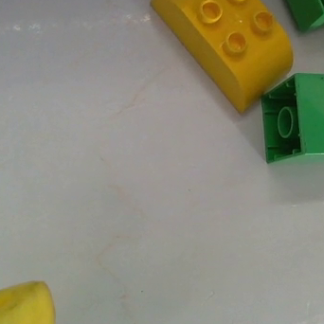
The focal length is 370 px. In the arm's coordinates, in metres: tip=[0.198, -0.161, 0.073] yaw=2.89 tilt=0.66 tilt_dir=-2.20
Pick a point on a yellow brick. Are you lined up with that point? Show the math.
Yellow brick: at (222, 30)
Where the gripper would land if lowered straight down: (158, 270)
Gap right in the picture ≈ 0.022 m
Gap up in the picture ≈ 0.094 m
Picture right, in the arm's axes = (cos(yaw), sin(yaw)) = (cos(2.89), sin(2.89)) = (-0.969, 0.249)
Picture up, in the arm's axes = (-sin(yaw), cos(yaw)) = (-0.249, -0.969)
Move = gap right × picture right + gap up × picture up = 0.022 × (-0.969, 0.249) + 0.094 × (-0.249, -0.969) = (-0.045, -0.086) m
Goal = tip + move = (0.198, -0.161) + (-0.045, -0.086) = (0.153, -0.247) m
Length of the move = √((-0.045)² + (-0.086)²) = 0.097 m
Lined up (within 0.02 m)? 0.097 ≥ 0.02, so no
